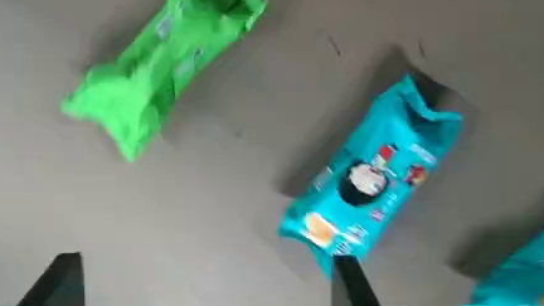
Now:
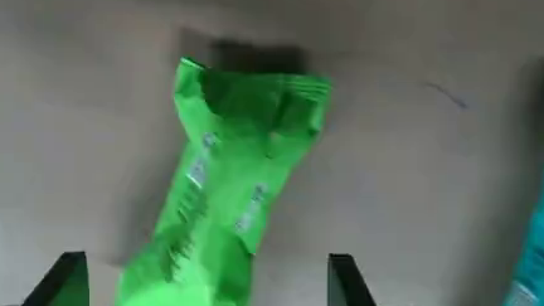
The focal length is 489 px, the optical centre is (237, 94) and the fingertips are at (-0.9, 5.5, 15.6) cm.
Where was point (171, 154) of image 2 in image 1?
[148, 12]
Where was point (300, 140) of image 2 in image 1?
[236, 28]
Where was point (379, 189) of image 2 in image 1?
[270, 85]
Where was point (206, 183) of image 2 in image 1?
[171, 29]
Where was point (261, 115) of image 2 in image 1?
[219, 4]
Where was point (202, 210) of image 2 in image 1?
[165, 40]
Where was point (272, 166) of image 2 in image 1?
[214, 37]
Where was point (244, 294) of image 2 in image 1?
[164, 115]
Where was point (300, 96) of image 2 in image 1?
[246, 4]
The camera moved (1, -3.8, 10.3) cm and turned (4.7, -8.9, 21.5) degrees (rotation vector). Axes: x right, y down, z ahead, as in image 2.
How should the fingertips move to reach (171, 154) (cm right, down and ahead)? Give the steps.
In image 1: (148, 12)
Lens distortion: small
Corrected for the turn = (148, 12) rotated by (-4.7, 8.9, -21.5) degrees = (208, 76)
Shift in y = 76 - 154 = -78 px
Pixels from centre = 76 - 94 = -18 px
Depth = (focal length * move down - pixels from centre * move ahead) / shift = (489 * (-3.8) - (-18) * 10.3) / (-78) = (-1858.2 - (-185.4)) / (-78) = -1672.8 / (-78) = 21.4 cm
Right of the camera = (x - centre x) * depth / focal length = (171 - 237) * 21.4 / 489 = -2.9 cm
Down from the camera = (y - centre y) * depth / focal length = (154 - 94) * 21.4 / 489 = 2.6 cm
Offset = (right, down, depth) - fingertips = (-2.9, 2.6, 21.4) - (-0.9, 5.5, 15.6) = (-2.0, -2.9, 5.8) cm
Is that point where the fingertips would close? no
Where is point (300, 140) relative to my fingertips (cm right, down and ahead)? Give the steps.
In image 1: (236, 28)
Lens distortion: small
Corrected for the turn = (236, 28) rotated by (-4.7, 8.9, -21.5) degrees = (294, 58)
Shift in y = 58 - 140 = -82 px
Pixels from centre = 58 - 94 = -36 px
Depth = (focal length * move down - pixels from centre * move ahead) / shift = (489 * (-3.8) - (-36) * 10.3) / (-82) = (-1858.2 - (-370.8)) / (-82) = -1487.4 / (-82) = 18.1 cm
Right of the camera = (x - centre x) * depth / focal length = (300 - 237) * 18.1 / 489 = 2.3 cm
Down from the camera = (y - centre y) * depth / focal length = (140 - 94) * 18.1 / 489 = 1.7 cm
Offset = (right, down, depth) - fingertips = (2.3, 1.7, 18.1) - (-0.9, 5.5, 15.6) = (3.2, -3.8, 2.5) cm
Is that point where the fingertips would close? no
